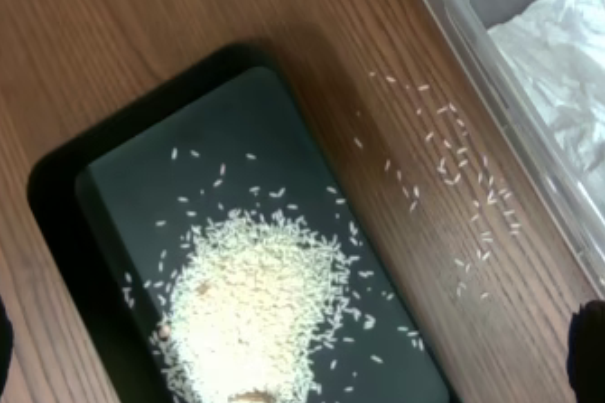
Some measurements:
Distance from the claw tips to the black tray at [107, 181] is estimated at 340 mm.
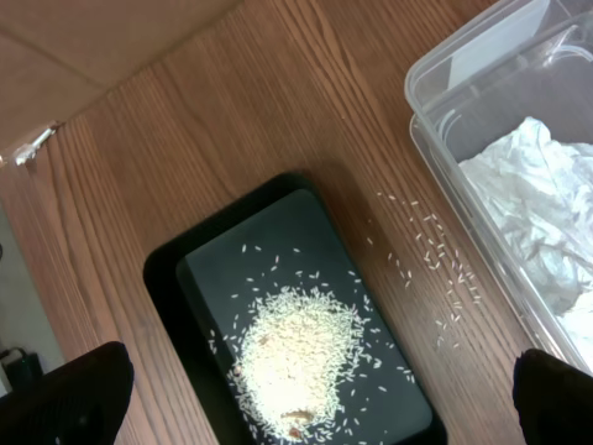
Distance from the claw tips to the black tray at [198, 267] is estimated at 339 mm.
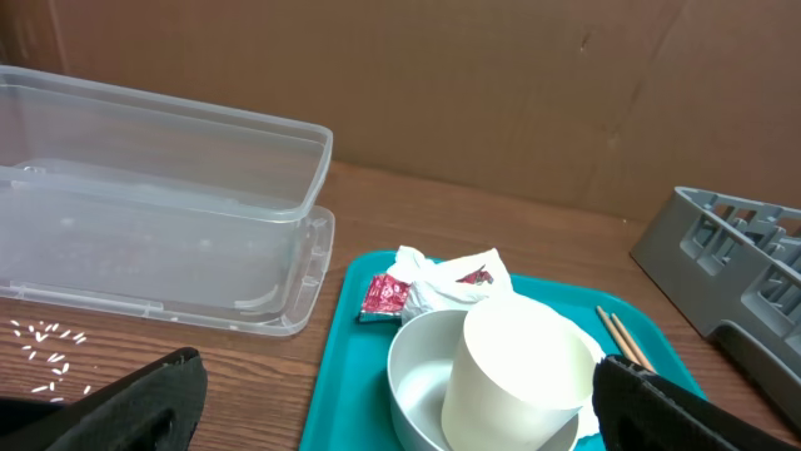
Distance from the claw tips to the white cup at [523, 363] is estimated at 135 mm.
